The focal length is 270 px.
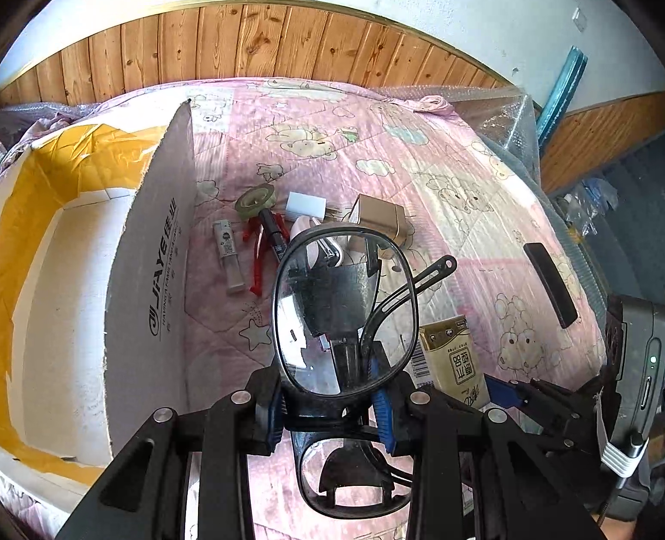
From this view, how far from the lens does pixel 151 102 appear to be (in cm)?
38.0

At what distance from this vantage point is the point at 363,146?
418 mm

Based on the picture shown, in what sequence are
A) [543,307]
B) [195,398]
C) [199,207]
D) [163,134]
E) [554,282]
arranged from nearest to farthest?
[163,134], [195,398], [199,207], [543,307], [554,282]

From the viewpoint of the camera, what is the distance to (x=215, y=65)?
1.364 ft

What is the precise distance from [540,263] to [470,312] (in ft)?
0.82

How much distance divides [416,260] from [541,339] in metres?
0.24

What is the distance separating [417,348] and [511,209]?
1.563 feet

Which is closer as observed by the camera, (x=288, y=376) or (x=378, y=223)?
(x=288, y=376)

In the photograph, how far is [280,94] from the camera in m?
0.48

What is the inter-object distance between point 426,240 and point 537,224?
0.39 m

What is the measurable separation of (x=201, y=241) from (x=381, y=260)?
0.21 m

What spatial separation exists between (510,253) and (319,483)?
43.4 cm

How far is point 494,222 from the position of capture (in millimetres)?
404

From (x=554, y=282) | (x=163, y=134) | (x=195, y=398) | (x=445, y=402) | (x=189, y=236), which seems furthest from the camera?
(x=554, y=282)

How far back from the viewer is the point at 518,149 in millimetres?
689

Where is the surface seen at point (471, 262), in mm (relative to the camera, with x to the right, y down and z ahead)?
(191, -12, 328)

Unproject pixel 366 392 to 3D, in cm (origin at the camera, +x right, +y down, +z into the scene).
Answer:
(1.3, 4.4, 8.8)

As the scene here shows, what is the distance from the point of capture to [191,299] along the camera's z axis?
0.21 metres

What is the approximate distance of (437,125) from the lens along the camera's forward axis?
1.931 ft

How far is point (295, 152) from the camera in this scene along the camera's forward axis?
0.36 m

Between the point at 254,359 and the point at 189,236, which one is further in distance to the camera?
the point at 189,236

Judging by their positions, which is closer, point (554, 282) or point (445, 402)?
point (445, 402)

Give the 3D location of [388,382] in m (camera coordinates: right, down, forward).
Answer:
(0.020, 0.041, 0.088)
